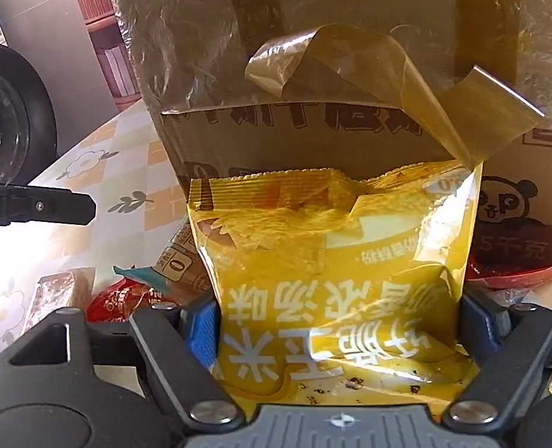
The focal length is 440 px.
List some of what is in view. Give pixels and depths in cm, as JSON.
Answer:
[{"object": "yellow snack bag", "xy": [341, 255], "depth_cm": 11.7}, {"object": "cardboard box", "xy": [376, 24], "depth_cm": 17.5}]

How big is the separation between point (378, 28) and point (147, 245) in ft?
0.796

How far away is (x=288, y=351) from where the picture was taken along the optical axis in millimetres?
111

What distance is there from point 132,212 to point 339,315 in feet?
1.013

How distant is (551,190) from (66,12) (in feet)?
4.104

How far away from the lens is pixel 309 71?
0.207 meters

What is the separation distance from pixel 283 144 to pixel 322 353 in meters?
0.165

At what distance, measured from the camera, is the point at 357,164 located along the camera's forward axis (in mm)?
236

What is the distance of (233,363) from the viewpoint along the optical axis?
11.5 centimetres

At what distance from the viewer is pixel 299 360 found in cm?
10.9

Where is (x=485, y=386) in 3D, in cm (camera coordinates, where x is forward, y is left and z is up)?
(6.2, -3.3, -2.7)

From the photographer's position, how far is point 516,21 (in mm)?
142

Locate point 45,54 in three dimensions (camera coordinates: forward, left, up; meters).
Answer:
(1.116, 0.705, 0.474)

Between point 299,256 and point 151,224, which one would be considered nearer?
point 299,256

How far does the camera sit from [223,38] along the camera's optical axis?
221mm

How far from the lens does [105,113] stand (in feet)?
4.068

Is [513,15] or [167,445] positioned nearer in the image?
[167,445]
